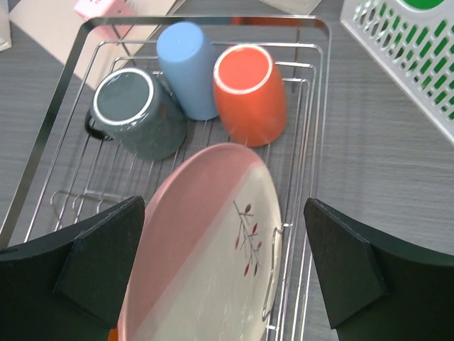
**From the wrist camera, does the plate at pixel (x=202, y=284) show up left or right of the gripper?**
The answer is left.

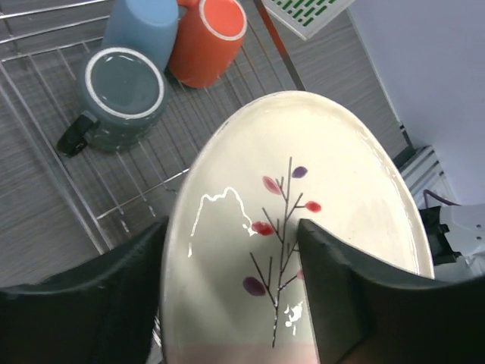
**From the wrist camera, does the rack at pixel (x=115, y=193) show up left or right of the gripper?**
The answer is left.

